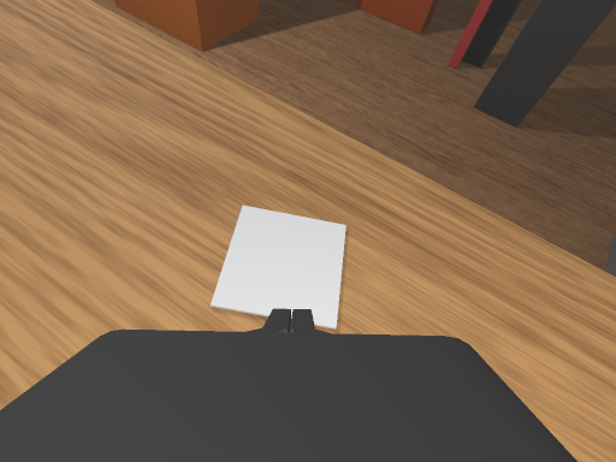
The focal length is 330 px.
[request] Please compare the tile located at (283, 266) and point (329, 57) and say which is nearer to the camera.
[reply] the tile located at (283, 266)
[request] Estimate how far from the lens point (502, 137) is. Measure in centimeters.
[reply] 175.3 cm
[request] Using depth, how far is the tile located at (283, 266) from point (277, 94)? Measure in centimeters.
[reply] 163.3 cm
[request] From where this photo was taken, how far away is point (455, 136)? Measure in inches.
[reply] 67.2 in
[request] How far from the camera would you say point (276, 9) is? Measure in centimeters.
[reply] 220.0 cm
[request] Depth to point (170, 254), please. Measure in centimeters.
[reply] 25.0 cm
